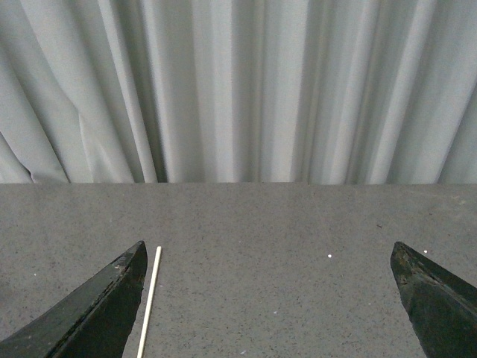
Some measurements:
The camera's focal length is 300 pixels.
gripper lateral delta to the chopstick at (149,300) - 13.2 cm to the left
